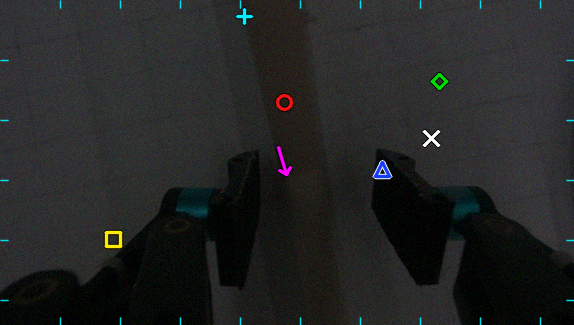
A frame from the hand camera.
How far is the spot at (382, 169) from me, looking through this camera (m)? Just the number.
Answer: 0.087
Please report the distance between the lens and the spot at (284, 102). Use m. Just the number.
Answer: 0.096
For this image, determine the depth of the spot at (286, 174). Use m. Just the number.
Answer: 0.091
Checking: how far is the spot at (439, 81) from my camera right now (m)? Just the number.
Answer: 0.113
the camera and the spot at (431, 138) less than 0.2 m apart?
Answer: Yep
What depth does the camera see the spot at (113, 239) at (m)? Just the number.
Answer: 0.110
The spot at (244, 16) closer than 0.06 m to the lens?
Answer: Nope
